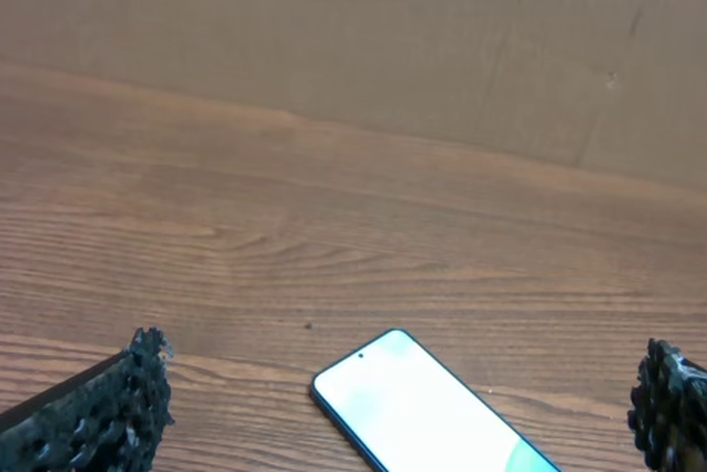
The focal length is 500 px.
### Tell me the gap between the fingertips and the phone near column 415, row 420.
approx. 199 millimetres

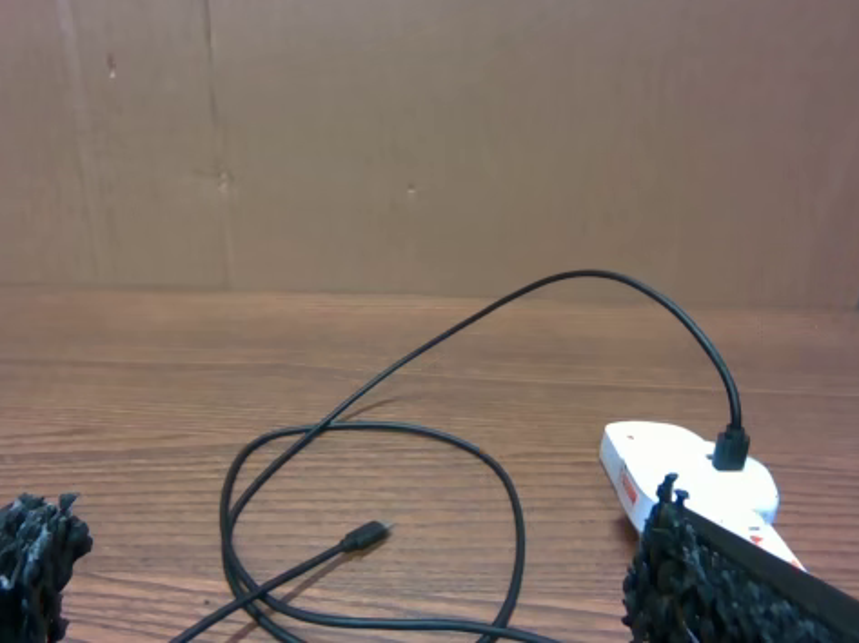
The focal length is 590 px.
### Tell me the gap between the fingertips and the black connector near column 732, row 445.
approx. 270 millimetres

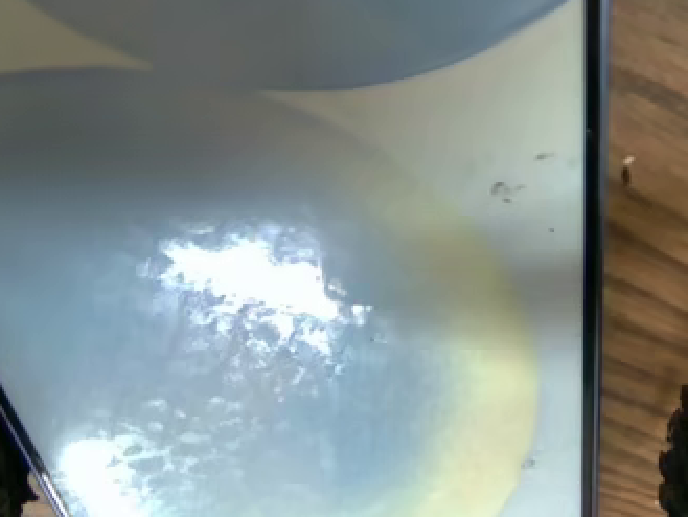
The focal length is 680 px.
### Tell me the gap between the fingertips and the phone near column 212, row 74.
approx. 55 millimetres

